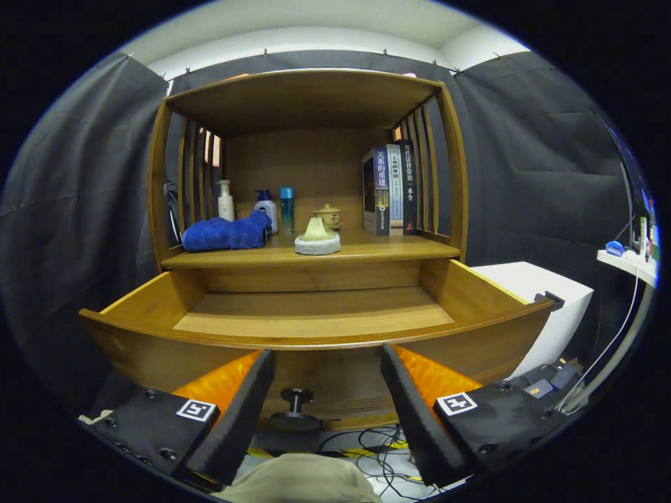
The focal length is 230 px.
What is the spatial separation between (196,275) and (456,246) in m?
0.556

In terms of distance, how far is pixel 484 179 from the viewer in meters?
1.087

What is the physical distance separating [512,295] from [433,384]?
21.6 centimetres

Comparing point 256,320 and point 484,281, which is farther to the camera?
point 256,320

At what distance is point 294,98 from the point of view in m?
0.425

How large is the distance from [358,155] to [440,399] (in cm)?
76.3

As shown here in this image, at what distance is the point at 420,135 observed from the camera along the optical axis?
47.7 cm

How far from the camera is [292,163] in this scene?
68.3cm

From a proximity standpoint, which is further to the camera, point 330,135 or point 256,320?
point 330,135

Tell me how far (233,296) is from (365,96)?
63.5cm

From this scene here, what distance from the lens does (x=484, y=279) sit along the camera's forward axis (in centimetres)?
28.3

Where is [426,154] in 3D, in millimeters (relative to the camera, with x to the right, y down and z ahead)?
(220, -272, 478)

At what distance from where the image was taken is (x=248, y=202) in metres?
0.702

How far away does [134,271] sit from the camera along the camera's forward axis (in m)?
0.829

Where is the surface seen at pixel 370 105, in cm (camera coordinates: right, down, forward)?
(9.5, -43.9, 47.5)

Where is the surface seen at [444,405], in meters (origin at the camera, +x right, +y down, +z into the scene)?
(0.044, 0.068, 0.061)

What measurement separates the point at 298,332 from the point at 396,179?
458mm

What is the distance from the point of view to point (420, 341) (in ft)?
0.501

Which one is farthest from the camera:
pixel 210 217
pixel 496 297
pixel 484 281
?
pixel 210 217

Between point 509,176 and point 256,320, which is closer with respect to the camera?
point 256,320

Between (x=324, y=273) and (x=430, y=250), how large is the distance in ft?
0.767

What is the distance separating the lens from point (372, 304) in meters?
0.451

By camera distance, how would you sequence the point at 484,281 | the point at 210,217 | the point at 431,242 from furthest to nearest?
1. the point at 210,217
2. the point at 431,242
3. the point at 484,281
